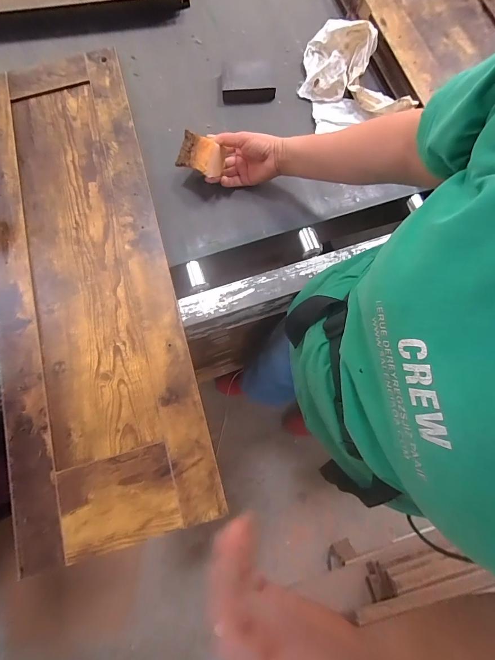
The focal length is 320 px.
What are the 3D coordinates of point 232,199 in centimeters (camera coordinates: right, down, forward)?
(-3.0, -23.1, 51.9)

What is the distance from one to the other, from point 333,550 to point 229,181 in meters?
1.180

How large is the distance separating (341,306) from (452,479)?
0.180 m

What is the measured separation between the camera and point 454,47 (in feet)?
1.698

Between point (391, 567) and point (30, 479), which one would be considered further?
point (391, 567)

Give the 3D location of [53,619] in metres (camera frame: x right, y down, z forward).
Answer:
(-0.626, 0.898, 1.089)

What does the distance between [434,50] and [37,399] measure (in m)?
0.861

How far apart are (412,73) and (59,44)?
0.671 m

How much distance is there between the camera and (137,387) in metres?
0.465

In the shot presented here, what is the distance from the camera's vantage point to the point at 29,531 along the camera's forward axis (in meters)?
0.423

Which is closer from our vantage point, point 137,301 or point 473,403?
point 473,403

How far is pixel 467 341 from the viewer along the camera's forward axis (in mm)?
192

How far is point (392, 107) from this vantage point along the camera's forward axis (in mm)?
498

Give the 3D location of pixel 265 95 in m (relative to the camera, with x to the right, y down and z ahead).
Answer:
(0.030, -0.434, 0.528)

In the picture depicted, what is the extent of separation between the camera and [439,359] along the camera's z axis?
0.673 ft

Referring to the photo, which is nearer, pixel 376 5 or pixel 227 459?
pixel 376 5

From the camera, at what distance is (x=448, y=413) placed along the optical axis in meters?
0.205

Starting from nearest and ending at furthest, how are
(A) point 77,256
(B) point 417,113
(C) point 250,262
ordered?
1. (B) point 417,113
2. (A) point 77,256
3. (C) point 250,262

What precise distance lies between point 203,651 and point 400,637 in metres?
1.073

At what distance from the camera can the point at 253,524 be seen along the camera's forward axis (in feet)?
3.885

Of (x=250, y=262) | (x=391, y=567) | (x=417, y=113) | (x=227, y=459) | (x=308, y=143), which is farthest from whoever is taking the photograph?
(x=227, y=459)

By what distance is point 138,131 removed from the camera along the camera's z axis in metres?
0.515

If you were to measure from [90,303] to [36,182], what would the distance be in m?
0.244
